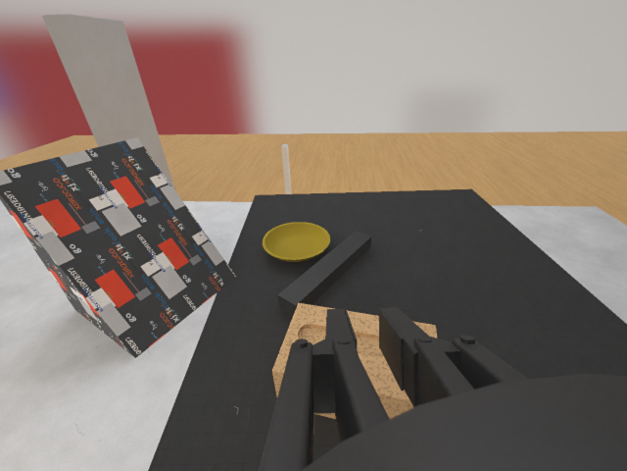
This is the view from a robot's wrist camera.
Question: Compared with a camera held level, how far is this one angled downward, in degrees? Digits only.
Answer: 33

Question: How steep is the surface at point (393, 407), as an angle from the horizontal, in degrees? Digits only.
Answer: 90

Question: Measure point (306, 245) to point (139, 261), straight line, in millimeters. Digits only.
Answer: 180

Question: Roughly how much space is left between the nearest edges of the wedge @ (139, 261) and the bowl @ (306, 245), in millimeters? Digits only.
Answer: 43

